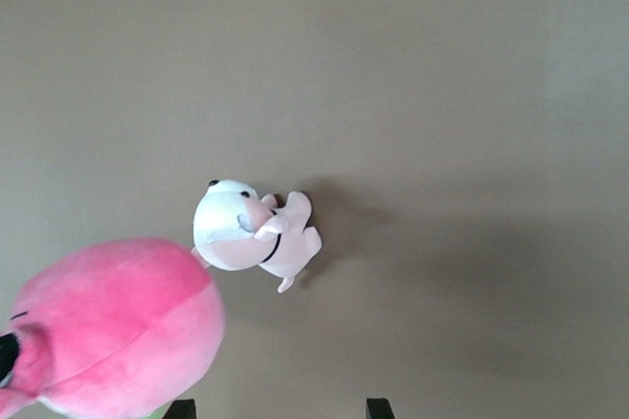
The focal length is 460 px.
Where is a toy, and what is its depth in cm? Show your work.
Position in the image: (119, 321)
Edges: (71, 254), (77, 418)
Span in pixels = sqrt((77 - 71)^2 + (418 - 254)^2) = 164 px
Physical span: about 13.5 cm
Depth = focal length * physical span / span in pixels = 460 * 13.5 / 164 = 37.9 cm
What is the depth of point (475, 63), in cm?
50.6
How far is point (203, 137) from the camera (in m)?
0.729
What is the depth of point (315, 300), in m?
0.702
